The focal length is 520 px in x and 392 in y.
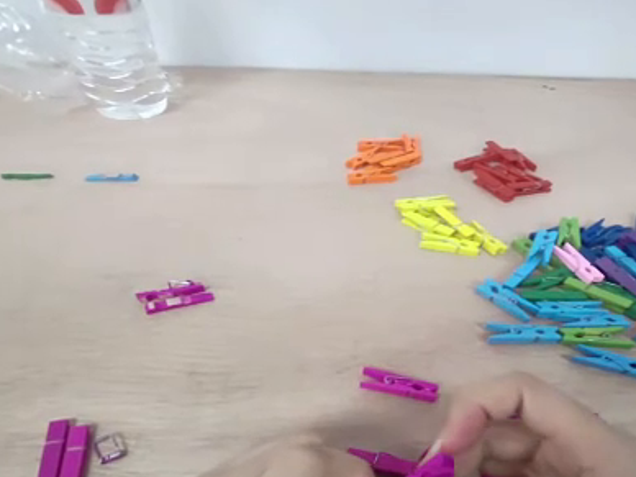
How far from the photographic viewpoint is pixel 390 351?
0.258 m

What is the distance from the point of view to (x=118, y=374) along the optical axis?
0.815 feet

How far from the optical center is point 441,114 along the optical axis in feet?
1.466

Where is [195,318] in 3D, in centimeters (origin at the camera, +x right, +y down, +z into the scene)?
(-6.4, 5.6, 27.6)

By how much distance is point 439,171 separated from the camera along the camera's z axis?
381 millimetres

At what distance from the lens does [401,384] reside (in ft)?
0.776

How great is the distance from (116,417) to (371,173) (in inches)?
10.05

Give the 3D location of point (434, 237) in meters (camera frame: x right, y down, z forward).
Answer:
(0.072, 0.000, 0.320)

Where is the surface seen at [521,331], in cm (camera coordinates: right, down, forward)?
(10.4, 6.3, 25.9)

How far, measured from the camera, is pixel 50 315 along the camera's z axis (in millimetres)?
278

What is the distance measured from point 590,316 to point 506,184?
142mm

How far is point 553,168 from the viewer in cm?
38.4

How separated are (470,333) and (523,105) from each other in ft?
1.040

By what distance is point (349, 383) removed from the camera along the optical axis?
0.789ft

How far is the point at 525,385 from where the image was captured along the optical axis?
16.5 cm
